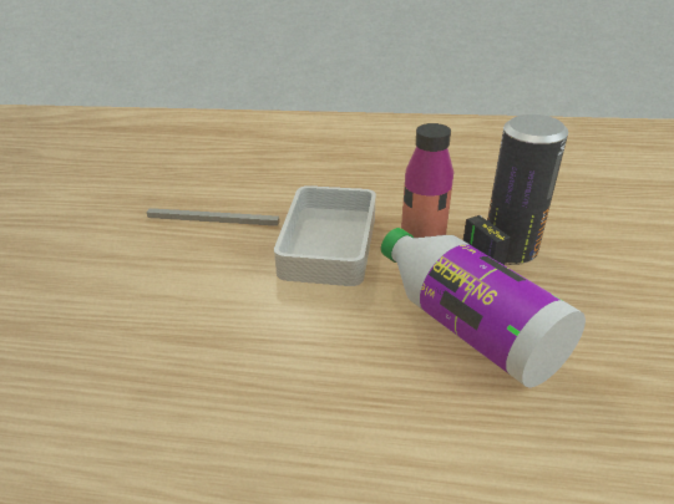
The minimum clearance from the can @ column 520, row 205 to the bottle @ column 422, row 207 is 0.038 metres.
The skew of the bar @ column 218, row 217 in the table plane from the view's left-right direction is 8°.
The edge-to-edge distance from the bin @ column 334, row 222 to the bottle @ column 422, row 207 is 0.030 metres.
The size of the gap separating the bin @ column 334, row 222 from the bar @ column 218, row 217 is 0.017 metres.
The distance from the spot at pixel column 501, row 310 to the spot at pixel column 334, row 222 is 0.250 metres.
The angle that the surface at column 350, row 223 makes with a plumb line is 90°.
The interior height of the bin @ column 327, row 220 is 0.026 metres.
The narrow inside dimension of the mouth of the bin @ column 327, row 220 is 0.078 metres.
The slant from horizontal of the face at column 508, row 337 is 64°.
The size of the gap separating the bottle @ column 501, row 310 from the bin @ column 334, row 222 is 0.014 metres.
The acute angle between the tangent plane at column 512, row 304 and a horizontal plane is 26°.
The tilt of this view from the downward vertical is 54°.
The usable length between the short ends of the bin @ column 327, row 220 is 0.124 metres.
